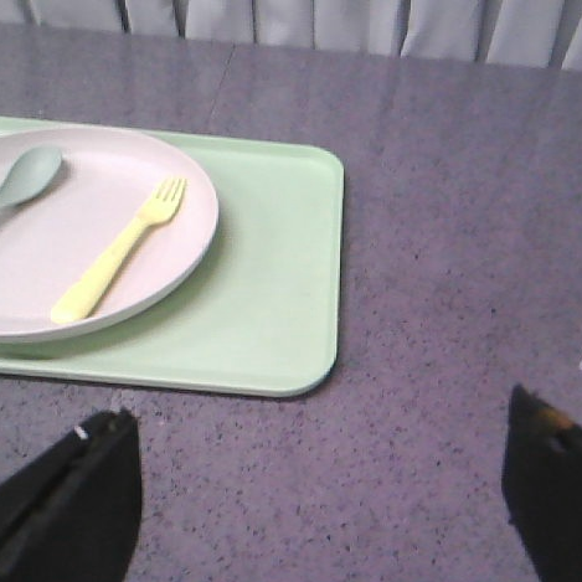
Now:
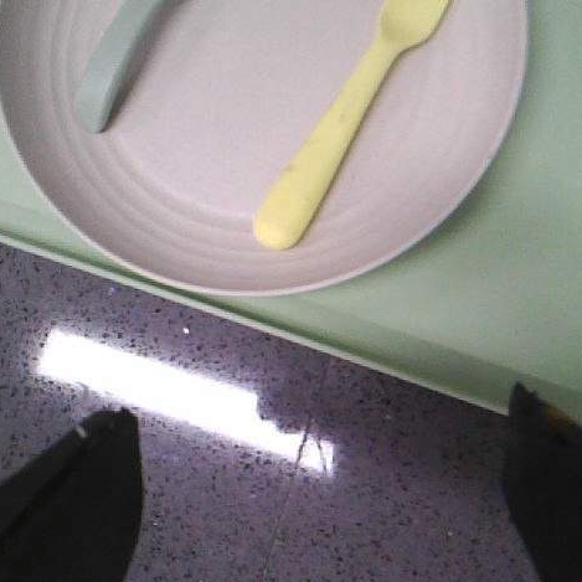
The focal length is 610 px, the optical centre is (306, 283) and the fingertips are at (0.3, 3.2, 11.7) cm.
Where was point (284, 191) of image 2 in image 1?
[73, 292]
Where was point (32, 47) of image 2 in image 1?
out of view
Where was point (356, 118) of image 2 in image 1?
[123, 253]
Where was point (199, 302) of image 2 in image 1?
[10, 372]
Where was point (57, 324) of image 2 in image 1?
out of view
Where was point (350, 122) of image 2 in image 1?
[119, 255]
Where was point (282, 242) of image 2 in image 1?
[70, 319]
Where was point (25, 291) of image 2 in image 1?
out of view
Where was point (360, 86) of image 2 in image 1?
[124, 239]
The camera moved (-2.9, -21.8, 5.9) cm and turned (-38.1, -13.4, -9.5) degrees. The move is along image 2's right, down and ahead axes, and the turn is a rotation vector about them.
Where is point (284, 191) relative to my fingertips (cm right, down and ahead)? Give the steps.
Same point in image 1: (73, 292)
Lens distortion: small
Corrected for the turn = (73, 292) rotated by (38.1, 13.4, 9.5) degrees = (232, -204)
Disparity in y = -204 - 191 = -395 px
Pixels from centre = -204 - 283 = -487 px
Depth = (focal length * move down - pixels from centre * move ahead) / disparity = (610 * (-21.8) - (-487) * 5.9) / (-395) = (-13298 - (-2873.3)) / (-395) = -10424.7 / (-395) = 26.4 cm
Right of the camera = (x - centre x) * depth / focal length = (284 - 306) * 26.4 / 610 = -1.0 cm
Down from the camera = (y - centre y) * depth / focal length = (191 - 283) * 26.4 / 610 = -4.0 cm
From the fingertips = (right, down, depth) - fingertips = (-1.0, -4.0, 26.4) - (0.3, 3.2, 11.7) = (-1.3, -7.2, 14.7) cm
Between the fingers? no
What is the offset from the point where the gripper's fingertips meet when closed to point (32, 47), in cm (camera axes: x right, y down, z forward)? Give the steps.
Same point in image 1: out of view, so can't triangulate
Depth by eye ~ 27.5 cm
Right of the camera ~ -12.2 cm
Down from the camera ~ -10.5 cm
From the fingertips = (right, down, depth) - fingertips = (-12.2, -10.5, 27.5) - (0.3, 3.2, 11.7) = (-12.5, -13.7, 15.8) cm
Between the fingers? no
